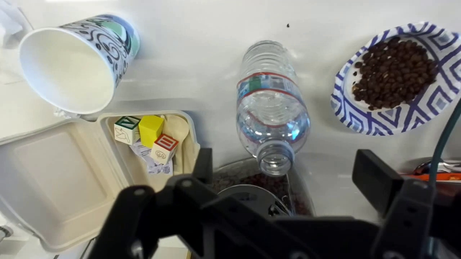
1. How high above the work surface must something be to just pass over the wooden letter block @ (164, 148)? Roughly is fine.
approximately 5 centimeters
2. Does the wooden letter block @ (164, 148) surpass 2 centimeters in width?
yes
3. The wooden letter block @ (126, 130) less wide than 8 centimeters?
yes
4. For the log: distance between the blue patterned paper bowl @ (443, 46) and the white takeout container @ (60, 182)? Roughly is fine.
approximately 56 centimeters
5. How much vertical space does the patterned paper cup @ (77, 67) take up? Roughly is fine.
approximately 11 centimeters
